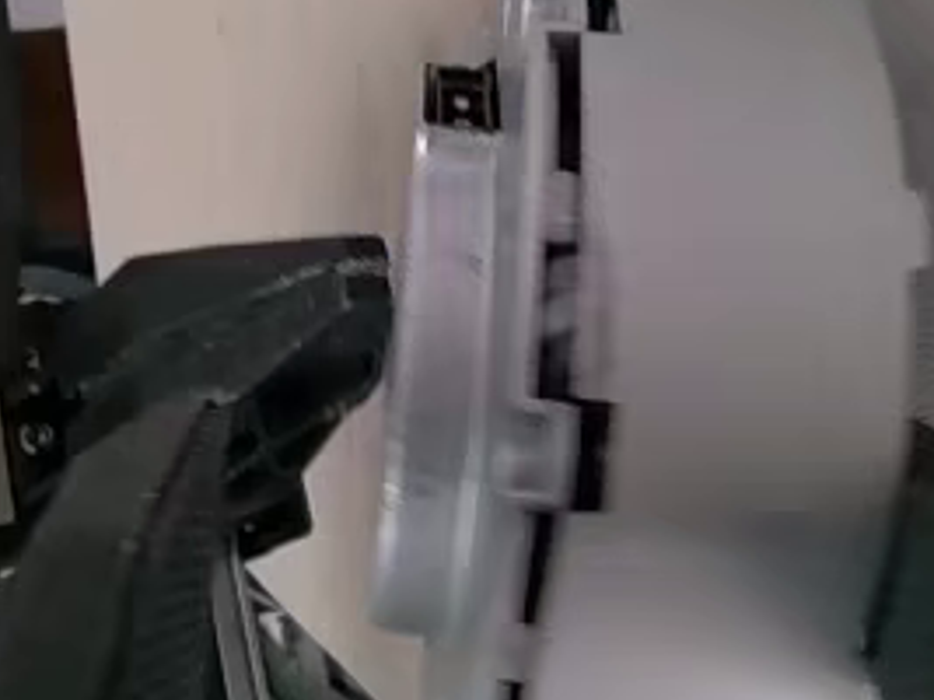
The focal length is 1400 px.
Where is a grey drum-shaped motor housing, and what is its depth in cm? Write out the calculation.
Location: (708, 372)
Opposite edges: (392, 360), (907, 412)
Apparent size = √((907 - 392)² + (412 - 360)²) = 518 px
Real size ≈ 3.3 cm
Depth = focal length · real size / apparent size = 1400 · 3.3 / 518 = 8.9 cm
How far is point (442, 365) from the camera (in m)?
0.09
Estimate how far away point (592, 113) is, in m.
0.09
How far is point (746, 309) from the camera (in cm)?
8.6
